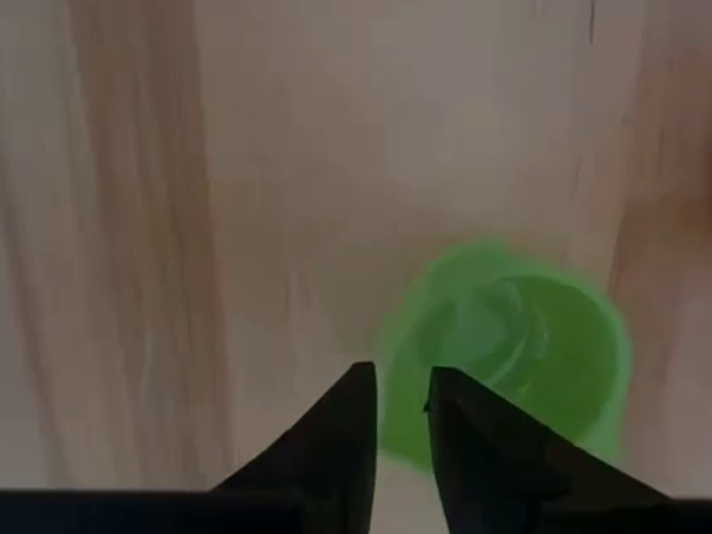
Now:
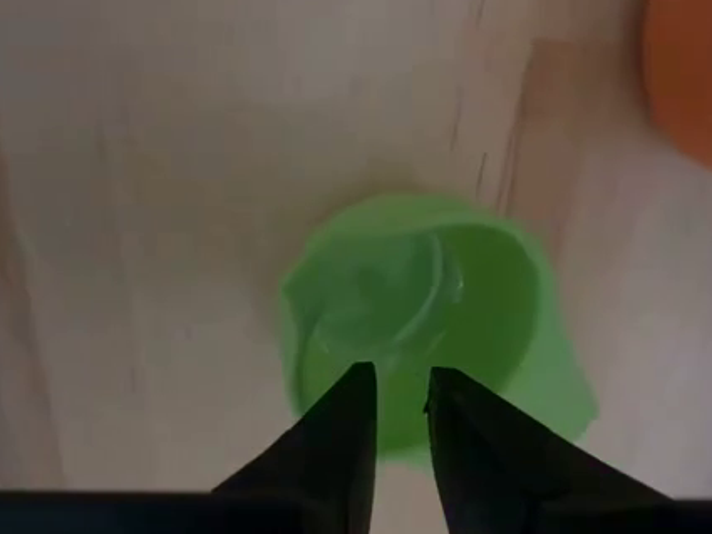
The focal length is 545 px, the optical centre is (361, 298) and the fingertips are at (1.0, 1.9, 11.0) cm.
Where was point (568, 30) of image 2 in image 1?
[655, 191]
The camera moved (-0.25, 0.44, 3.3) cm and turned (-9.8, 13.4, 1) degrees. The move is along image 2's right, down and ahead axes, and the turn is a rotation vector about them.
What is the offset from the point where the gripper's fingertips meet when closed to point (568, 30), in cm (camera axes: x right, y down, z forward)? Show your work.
In image 1: (655, 191)
Lens distortion: small
Corrected for the turn = (655, 191) rotated by (9.8, -13.4, -1) degrees = (513, 100)
Disparity in y = 100 − 30 = 70 px
Pixels from centre = 100 − 298 = -198 px
Depth = (focal length × move down − pixels from centre × move ahead) / disparity = (545 × 0.44 − (-198) × 3.3) / 70 = (239.8 − (-653.4)) / 70 = 893.2 / 70 = 12.8 cm
Right of the camera = (x − centre x) × depth / focal length = (568 − 361) × 12.8 / 545 = 4.9 cm
Down from the camera = (y − centre y) × depth / focal length = (30 − 298) × 12.8 / 545 = -6.3 cm
Offset = (right, down, depth) − fingertips = (4.9, -6.3, 12.8) − (1.0, 1.9, 11.0) = (3.9, -8.2, 1.8) cm
Between the fingers? no
